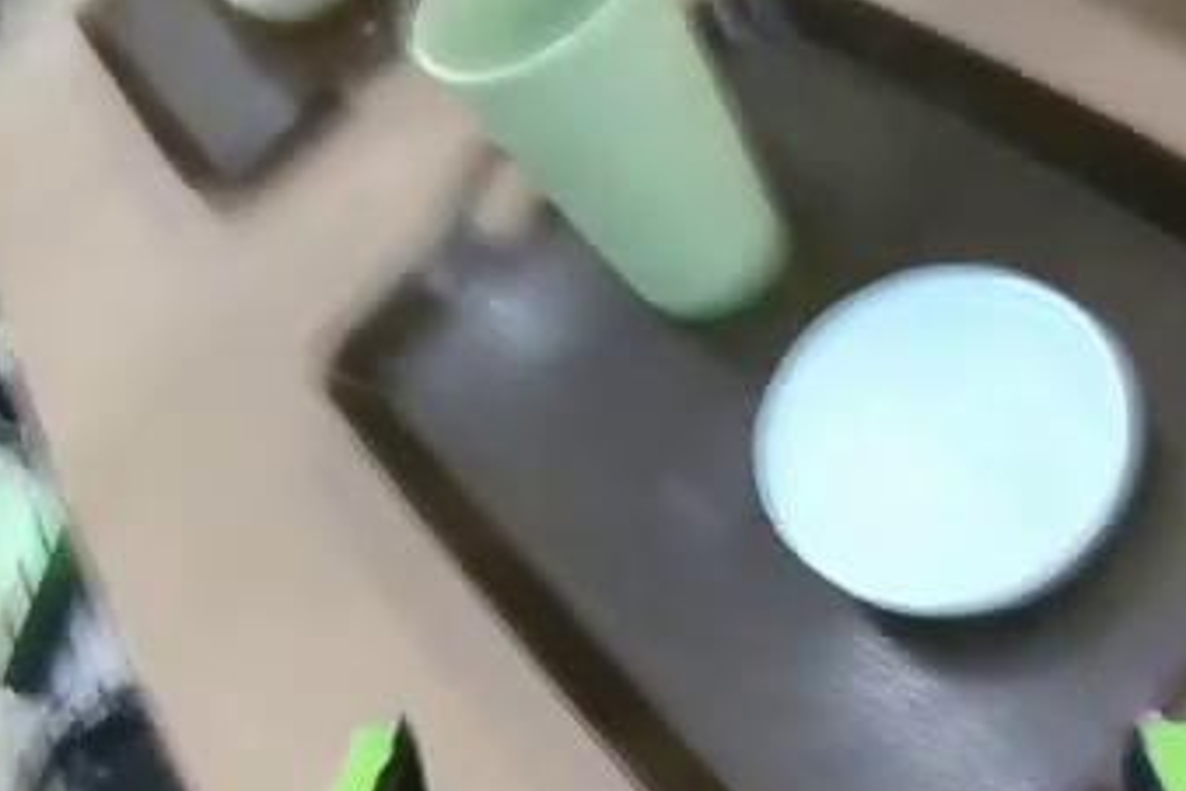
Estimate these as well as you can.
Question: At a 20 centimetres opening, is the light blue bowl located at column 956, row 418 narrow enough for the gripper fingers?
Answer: Yes.

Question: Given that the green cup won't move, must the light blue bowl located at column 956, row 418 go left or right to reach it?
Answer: left

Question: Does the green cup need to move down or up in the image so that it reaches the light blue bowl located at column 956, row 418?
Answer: down

